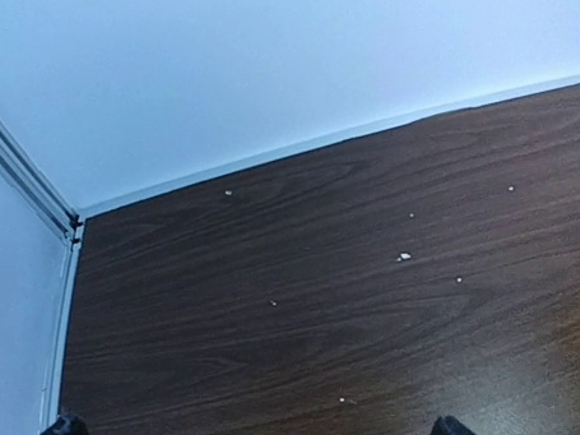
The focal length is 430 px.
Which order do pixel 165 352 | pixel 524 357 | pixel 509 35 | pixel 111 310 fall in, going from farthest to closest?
1. pixel 509 35
2. pixel 111 310
3. pixel 165 352
4. pixel 524 357

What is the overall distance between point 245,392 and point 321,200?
0.210 m

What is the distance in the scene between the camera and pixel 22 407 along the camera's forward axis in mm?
361

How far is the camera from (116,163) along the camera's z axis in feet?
1.696

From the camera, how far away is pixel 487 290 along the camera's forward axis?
0.343 metres

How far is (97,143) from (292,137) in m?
0.244

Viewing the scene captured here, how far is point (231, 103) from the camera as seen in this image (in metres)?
0.482

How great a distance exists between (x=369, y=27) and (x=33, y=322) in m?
0.508

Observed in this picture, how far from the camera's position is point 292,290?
0.390 metres

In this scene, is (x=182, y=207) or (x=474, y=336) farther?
(x=182, y=207)

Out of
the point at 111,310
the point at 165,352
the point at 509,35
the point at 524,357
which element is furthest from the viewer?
the point at 509,35

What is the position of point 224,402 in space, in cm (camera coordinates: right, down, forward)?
(-5.3, 15.5, 33.4)

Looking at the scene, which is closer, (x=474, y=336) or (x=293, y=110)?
(x=474, y=336)

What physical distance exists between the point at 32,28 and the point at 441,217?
460 mm

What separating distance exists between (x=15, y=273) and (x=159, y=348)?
0.210m

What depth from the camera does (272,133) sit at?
0.521m

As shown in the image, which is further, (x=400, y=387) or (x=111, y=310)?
(x=111, y=310)

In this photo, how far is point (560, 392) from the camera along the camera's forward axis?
27.3 centimetres

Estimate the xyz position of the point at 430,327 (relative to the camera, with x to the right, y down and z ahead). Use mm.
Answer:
(117, 90, 337)

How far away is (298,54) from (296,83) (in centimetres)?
3.7

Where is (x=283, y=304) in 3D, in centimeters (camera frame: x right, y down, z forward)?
(-0.5, 7.8, 38.3)

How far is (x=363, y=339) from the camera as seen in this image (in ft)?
1.131

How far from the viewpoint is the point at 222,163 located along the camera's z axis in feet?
1.790
